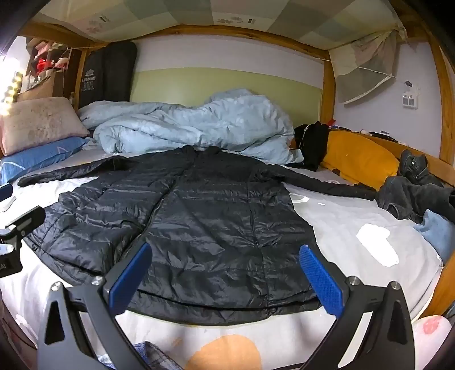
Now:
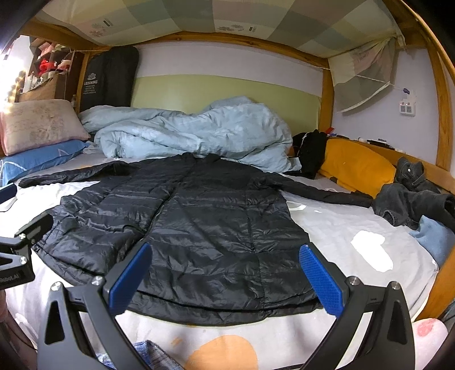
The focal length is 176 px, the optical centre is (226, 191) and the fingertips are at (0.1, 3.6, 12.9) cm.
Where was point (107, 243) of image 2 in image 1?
[104, 239]
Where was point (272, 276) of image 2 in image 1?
[276, 272]
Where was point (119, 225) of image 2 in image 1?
[117, 220]
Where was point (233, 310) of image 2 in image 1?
[235, 308]
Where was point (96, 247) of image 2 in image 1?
[93, 244]
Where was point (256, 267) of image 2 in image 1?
[260, 262]
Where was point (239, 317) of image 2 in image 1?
[241, 316]
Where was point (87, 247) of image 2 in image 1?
[84, 244]
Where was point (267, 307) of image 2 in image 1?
[271, 305]
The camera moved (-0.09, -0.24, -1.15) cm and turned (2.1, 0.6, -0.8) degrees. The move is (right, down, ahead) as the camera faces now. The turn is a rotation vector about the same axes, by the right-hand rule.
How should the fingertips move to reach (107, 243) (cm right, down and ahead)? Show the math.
Match in image 1: (104, 239)
Lens distortion: too large to triangulate
Depth by eye ≈ 19.2 cm
Right of the camera ≈ -16.4 cm
Down from the camera ≈ 7.0 cm
Offset = (right, down, depth) − fingertips = (-16.4, 7.0, 19.2) − (0.1, 3.6, 12.9) = (-16.5, 3.4, 6.3) cm
Between the fingers? no
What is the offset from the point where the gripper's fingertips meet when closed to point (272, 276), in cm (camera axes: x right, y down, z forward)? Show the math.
Match in image 1: (276, 272)
Lens distortion: too large to triangulate
Depth by eye ≈ 19.2 cm
Right of the camera ≈ 5.6 cm
Down from the camera ≈ 10.4 cm
Offset = (right, down, depth) − fingertips = (5.6, 10.4, 19.2) − (0.1, 3.6, 12.9) = (5.5, 6.8, 6.3) cm
Between the fingers? no
